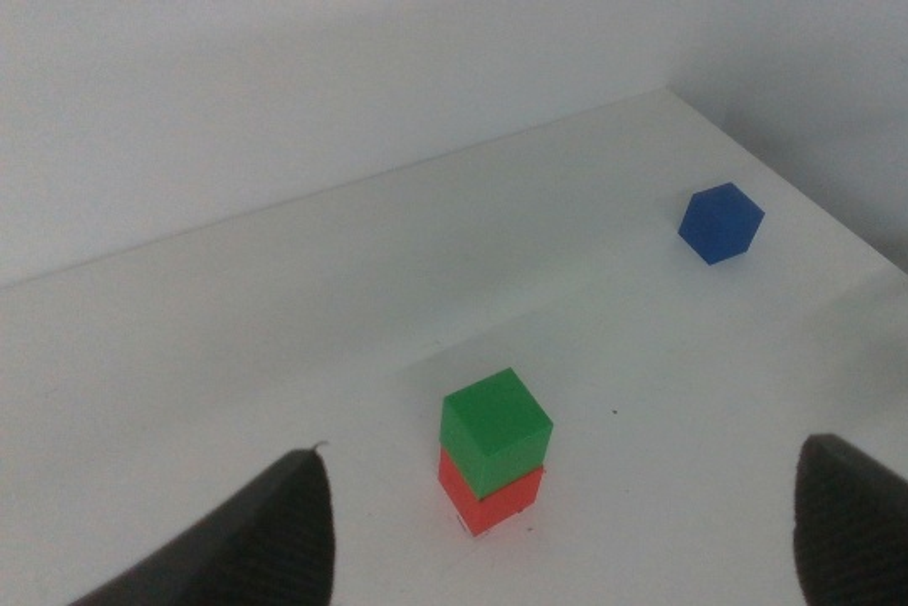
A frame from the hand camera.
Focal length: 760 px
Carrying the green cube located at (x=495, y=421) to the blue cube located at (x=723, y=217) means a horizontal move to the right in the frame.
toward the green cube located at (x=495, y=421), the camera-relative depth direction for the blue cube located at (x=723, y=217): closer
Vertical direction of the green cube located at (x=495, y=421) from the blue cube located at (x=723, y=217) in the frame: down
